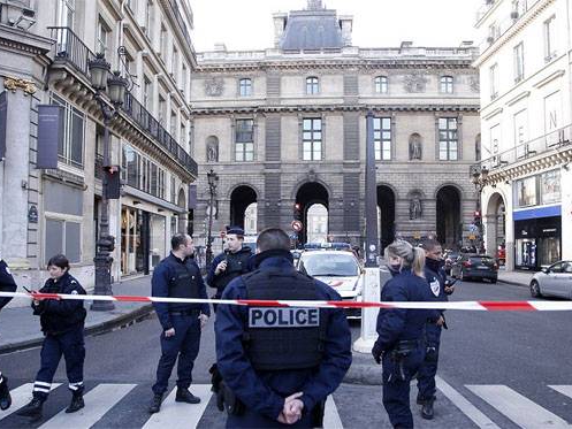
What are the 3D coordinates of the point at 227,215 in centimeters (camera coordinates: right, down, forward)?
(-581, 11, 5139)

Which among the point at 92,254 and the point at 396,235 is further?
the point at 396,235

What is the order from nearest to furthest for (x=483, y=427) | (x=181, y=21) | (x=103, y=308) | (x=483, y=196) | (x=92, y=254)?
(x=483, y=427), (x=103, y=308), (x=92, y=254), (x=181, y=21), (x=483, y=196)

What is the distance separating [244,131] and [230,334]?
169 ft

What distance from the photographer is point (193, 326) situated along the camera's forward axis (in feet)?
19.5

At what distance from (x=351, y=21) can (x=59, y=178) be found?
49438mm

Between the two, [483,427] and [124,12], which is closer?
[483,427]

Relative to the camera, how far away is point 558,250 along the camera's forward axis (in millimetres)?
28007

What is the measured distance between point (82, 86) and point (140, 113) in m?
6.77

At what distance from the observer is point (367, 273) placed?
24.1 feet

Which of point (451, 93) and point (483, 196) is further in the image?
point (451, 93)

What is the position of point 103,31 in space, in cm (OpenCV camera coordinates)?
(-720, -720, 2050)

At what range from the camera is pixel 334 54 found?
168ft

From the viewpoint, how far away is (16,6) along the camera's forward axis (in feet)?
45.4

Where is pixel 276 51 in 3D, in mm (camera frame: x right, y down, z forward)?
(-923, -16465, 52234)

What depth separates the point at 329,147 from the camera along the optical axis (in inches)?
2051

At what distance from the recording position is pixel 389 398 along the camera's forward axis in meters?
4.55

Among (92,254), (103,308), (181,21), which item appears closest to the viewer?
(103,308)

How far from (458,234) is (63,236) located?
42.6 m

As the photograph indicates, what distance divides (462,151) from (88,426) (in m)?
51.0

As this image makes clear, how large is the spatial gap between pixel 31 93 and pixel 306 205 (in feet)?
163

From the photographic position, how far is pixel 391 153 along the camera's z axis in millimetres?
51749

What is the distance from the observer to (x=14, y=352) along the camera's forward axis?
856 cm
